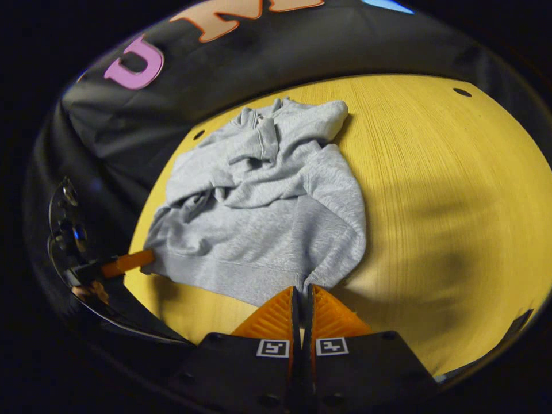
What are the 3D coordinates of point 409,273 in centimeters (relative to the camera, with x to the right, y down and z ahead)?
(13.2, 7.6, 13.9)

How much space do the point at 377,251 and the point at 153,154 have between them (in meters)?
0.89

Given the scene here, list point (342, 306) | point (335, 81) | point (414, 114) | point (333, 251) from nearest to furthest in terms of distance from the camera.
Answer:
point (342, 306)
point (333, 251)
point (414, 114)
point (335, 81)

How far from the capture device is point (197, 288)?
24.9cm

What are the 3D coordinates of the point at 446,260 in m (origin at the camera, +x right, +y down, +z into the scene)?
(0.172, 0.063, 0.122)

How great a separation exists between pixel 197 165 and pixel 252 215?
187 millimetres

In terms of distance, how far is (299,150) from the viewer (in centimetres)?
22.5

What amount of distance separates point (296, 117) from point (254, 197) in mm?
175

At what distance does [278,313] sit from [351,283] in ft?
0.33

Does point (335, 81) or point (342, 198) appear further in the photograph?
point (335, 81)

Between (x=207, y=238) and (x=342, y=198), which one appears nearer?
(x=342, y=198)

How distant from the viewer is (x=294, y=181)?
22.6 cm

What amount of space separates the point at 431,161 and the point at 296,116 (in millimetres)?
231

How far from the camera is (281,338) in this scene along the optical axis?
7.1cm

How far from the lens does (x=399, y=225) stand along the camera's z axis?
169 millimetres

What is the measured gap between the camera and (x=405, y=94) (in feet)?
0.85

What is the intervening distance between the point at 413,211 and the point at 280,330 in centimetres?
18.9

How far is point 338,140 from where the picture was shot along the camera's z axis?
274 mm

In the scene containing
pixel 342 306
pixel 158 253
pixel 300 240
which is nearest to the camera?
pixel 342 306

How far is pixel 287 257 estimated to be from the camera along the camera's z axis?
196 millimetres

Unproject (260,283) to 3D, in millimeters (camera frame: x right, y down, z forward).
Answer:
(-20, 100, 198)

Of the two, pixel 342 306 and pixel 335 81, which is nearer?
pixel 342 306

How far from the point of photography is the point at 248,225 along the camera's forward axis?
0.797 ft
